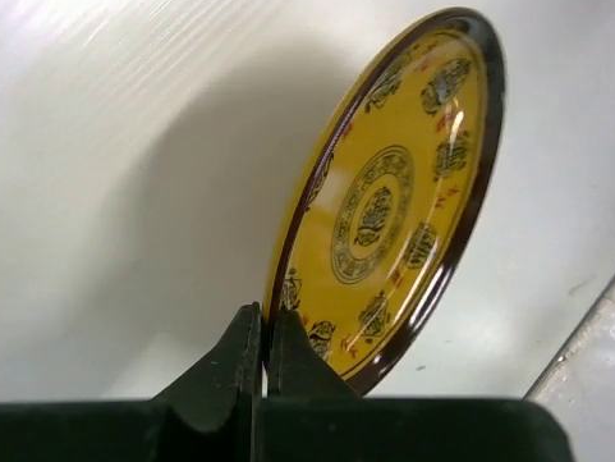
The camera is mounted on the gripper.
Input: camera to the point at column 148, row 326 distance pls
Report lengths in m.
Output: Around 0.200 meters.
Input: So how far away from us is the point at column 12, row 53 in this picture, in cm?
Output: Roughly 14.9 centimeters from the viewpoint.
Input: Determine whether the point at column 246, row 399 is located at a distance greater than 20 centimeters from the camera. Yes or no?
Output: no
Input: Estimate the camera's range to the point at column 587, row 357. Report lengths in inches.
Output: Its depth is about 17.3 inches.
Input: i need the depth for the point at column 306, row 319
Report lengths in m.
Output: The point at column 306, row 319 sits about 0.176 meters away.
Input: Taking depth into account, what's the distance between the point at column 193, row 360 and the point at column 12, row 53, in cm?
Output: That's roughly 13.5 centimeters.
